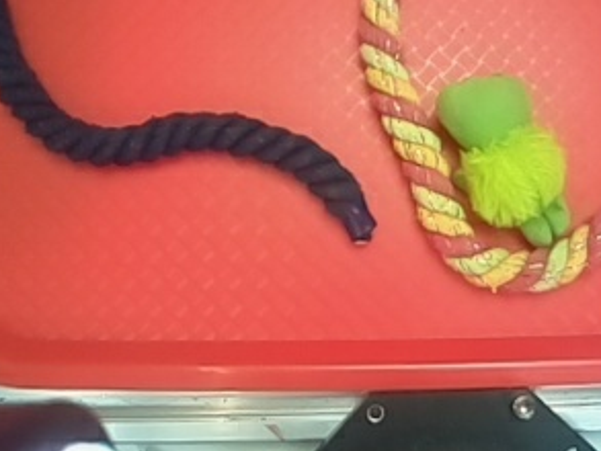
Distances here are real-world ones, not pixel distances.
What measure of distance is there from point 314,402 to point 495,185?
11.5 centimetres

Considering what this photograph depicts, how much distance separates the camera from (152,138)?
284mm

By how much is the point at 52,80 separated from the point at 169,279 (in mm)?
101

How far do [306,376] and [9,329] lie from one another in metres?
0.130

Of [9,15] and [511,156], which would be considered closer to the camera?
[511,156]

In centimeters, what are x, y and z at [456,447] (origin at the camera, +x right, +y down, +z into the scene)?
(5.8, 8.5, 25.7)

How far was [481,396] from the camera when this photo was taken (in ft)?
0.858

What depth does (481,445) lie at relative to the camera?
0.257m

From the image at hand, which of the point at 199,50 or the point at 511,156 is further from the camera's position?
the point at 199,50

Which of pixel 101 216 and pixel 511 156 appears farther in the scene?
pixel 101 216

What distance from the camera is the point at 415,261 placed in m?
0.280

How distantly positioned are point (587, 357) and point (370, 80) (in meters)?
0.142

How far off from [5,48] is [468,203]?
0.208m

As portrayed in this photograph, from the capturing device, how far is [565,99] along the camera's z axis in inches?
10.77

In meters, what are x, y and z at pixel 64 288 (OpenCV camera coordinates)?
(-0.100, 0.026, 0.301)

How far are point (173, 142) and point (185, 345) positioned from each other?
8.4 centimetres

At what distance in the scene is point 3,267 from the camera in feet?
1.001

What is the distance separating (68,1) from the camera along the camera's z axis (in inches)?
11.97

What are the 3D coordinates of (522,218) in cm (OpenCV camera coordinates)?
(8.3, -0.2, 25.1)

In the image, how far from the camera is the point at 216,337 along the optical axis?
0.292 metres

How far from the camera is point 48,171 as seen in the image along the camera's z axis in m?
0.303
